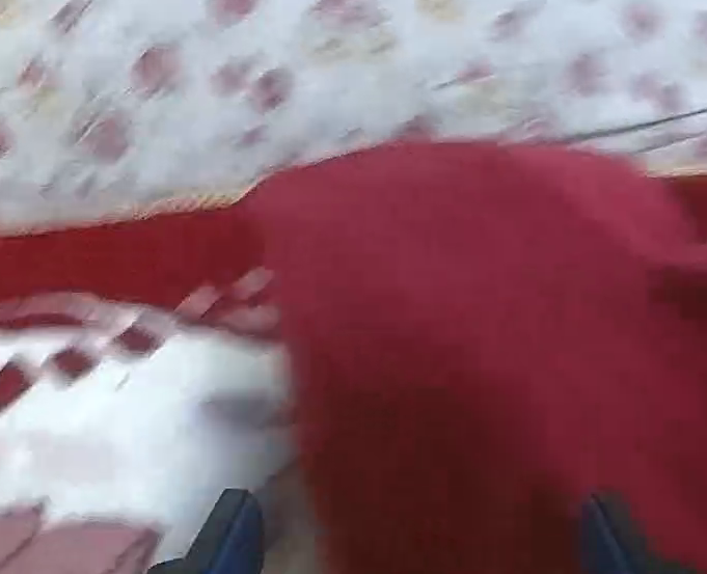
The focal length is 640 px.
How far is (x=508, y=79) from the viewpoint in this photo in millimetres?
366

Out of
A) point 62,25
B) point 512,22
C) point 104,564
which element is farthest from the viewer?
point 512,22

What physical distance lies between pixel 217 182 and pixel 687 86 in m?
0.32

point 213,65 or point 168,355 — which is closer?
point 168,355

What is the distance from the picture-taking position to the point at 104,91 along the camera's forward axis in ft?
1.09

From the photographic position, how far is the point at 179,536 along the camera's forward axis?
0.20 m

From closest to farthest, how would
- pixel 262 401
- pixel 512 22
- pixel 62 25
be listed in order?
pixel 262 401, pixel 62 25, pixel 512 22

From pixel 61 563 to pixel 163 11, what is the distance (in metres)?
0.28

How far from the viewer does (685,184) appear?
399 mm

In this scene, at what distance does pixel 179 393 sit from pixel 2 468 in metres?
0.08

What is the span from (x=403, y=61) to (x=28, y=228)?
24.2 cm

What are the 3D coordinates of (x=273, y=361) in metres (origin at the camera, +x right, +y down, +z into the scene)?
(-0.033, 0.030, 0.260)

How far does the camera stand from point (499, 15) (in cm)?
35.5

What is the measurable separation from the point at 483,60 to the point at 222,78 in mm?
153

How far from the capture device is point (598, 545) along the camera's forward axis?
0.321 ft

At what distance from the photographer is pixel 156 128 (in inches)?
13.68

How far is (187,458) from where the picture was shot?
0.22m

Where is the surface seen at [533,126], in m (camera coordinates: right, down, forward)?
(0.110, -0.102, 0.379)

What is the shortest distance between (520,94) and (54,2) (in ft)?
0.94

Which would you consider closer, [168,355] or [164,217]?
[168,355]

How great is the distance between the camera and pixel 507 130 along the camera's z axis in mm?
378

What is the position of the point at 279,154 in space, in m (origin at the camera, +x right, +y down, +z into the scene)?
(-0.044, -0.078, 0.368)

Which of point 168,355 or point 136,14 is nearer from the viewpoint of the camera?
point 168,355
